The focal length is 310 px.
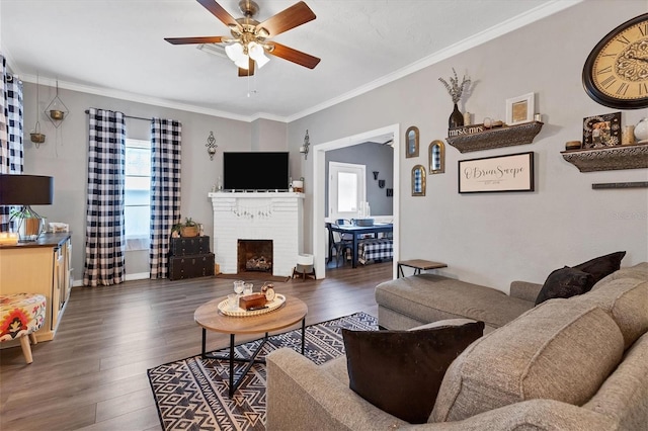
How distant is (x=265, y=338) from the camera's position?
2.80 metres

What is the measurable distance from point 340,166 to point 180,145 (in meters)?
3.31

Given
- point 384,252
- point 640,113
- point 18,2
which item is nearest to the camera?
point 640,113

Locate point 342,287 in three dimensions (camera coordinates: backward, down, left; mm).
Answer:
(-4695, 1085, -281)

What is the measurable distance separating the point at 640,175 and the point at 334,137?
137 inches

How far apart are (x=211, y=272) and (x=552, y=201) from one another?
473 cm

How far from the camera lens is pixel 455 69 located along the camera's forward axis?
127 inches

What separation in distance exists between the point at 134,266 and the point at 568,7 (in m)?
6.07

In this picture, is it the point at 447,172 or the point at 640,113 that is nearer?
the point at 640,113

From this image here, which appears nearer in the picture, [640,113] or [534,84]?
[640,113]

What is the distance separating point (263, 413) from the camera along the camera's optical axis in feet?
6.15

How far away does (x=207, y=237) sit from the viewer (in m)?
5.27

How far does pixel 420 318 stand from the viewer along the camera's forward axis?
2486mm

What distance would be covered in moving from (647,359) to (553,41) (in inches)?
106

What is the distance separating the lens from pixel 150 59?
356 centimetres

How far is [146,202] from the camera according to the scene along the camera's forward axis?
5.11 metres

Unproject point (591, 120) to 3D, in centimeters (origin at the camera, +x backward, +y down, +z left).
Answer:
(-233, -70, -199)

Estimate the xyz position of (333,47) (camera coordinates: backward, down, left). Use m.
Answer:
(-3.24, -1.74, -0.10)

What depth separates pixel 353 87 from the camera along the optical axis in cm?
432

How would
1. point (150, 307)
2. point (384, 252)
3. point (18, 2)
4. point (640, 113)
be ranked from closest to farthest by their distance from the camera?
1. point (640, 113)
2. point (18, 2)
3. point (150, 307)
4. point (384, 252)

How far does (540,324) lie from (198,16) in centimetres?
325

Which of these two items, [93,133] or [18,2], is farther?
[93,133]

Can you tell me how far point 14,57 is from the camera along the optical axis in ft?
11.7
